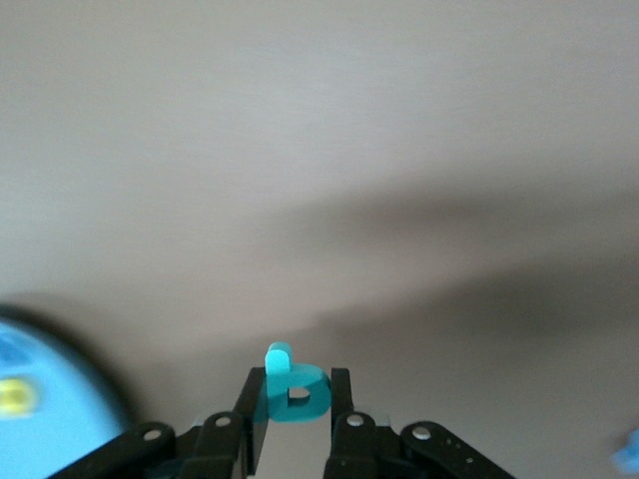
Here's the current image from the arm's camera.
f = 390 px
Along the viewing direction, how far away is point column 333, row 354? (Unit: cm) The camera is 22.4 centimetres from point column 333, row 354.
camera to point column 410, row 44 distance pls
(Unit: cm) Its depth is about 18.2 centimetres.
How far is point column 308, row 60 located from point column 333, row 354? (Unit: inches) Looks like 6.3 inches.
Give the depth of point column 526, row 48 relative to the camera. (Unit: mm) Roughly 176 millimetres from the viewpoint.
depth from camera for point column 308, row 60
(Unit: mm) The depth is 190 millimetres.
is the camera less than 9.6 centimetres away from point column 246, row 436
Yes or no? No
